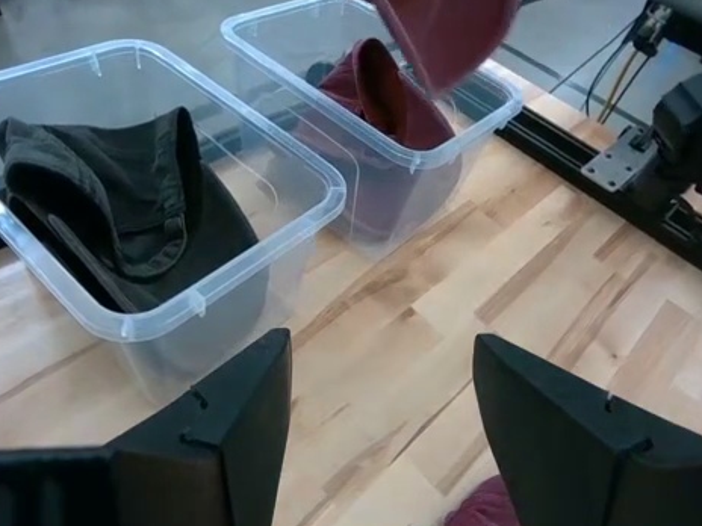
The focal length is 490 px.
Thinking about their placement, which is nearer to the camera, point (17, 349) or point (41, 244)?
point (41, 244)

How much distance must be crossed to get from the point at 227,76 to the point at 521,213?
0.368m

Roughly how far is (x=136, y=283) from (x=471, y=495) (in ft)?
0.942

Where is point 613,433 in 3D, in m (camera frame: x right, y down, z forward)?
(0.034, 0.022, 0.064)

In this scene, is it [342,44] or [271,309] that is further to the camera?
[342,44]

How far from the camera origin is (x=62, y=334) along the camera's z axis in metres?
0.388

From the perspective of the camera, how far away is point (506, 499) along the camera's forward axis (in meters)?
0.355

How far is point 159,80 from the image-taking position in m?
0.416

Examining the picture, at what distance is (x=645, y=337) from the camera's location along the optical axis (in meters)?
0.497

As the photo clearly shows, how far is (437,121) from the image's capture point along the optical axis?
459 mm

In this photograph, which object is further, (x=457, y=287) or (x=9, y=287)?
(x=457, y=287)

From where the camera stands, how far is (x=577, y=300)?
515 mm

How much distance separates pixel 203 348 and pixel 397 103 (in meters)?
0.284

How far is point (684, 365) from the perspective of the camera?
1.584 ft

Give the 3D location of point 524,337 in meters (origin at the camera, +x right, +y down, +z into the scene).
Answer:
(0.165, 0.072, 0.470)

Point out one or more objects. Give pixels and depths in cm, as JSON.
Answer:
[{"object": "dark olive cap", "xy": [123, 188], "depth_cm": 40.7}]

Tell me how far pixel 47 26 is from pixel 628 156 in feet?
8.565

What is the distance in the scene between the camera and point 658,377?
46.8cm
